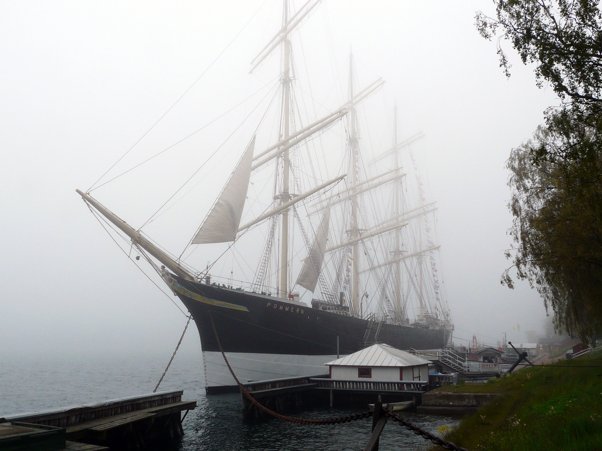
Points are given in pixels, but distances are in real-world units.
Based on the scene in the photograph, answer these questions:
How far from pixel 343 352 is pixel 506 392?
1728 cm

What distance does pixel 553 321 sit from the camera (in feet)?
64.5

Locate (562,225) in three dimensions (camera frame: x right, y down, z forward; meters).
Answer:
(9.01, -0.01, 14.81)

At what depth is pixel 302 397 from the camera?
23.9m

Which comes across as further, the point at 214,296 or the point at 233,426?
the point at 214,296

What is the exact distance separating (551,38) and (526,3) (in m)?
0.86

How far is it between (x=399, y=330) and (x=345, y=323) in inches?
515

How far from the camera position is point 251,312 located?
1004 inches

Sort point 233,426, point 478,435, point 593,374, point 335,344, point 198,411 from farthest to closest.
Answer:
1. point 335,344
2. point 198,411
3. point 233,426
4. point 593,374
5. point 478,435

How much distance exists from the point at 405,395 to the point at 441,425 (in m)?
5.50

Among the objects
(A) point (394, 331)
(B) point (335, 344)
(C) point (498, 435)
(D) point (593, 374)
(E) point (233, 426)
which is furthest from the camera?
(A) point (394, 331)

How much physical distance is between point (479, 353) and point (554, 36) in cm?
3837

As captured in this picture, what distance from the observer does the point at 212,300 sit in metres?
24.9

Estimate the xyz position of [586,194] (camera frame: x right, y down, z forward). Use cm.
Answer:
(783, -85, 1177)

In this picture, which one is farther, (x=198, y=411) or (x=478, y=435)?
(x=198, y=411)

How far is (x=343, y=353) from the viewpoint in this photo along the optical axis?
110 feet

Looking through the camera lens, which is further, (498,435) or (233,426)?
(233,426)

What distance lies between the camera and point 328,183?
31978 mm

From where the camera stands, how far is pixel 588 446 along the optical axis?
6132 millimetres

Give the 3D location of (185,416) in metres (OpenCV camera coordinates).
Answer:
(-5.30, 8.80, 19.95)

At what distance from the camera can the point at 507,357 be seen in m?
49.5

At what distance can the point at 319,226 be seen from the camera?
42.4 m

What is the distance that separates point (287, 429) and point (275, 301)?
29.9ft
